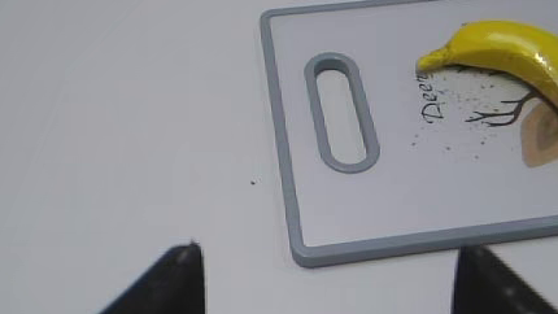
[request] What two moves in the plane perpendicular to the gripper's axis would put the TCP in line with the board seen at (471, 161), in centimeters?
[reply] 9.6 cm right, then 9.4 cm down
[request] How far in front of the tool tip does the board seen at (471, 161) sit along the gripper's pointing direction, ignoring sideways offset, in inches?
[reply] 10.9 in
